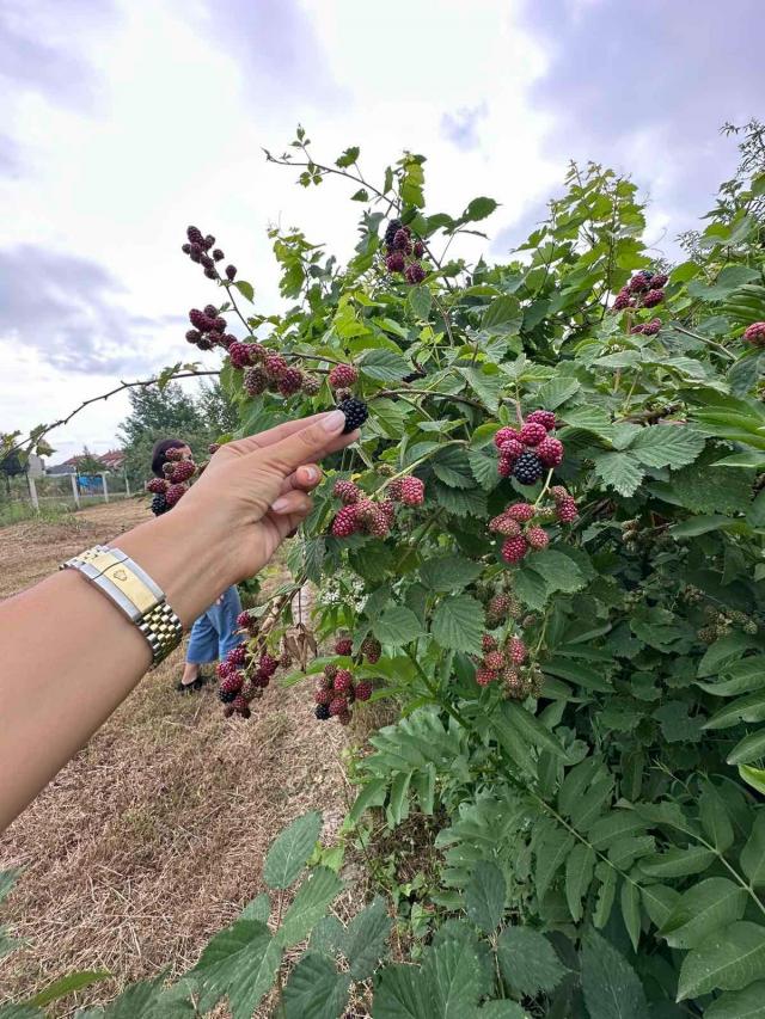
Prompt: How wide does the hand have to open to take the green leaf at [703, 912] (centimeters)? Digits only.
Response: 3.3

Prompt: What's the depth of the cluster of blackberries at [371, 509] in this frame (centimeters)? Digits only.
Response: 39.8

